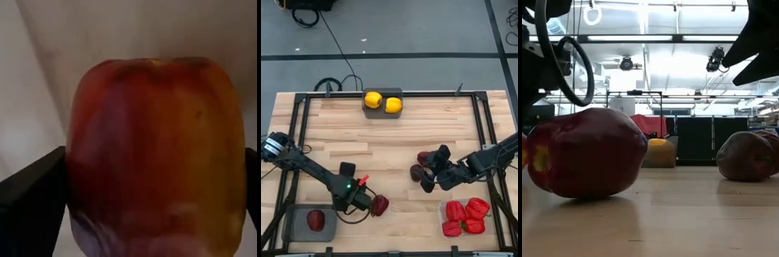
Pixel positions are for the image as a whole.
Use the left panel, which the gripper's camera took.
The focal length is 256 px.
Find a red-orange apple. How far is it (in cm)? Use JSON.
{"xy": [158, 146], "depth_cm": 7.6}
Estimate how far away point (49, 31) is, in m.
0.138
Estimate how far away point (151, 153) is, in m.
0.076
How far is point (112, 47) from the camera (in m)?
0.133
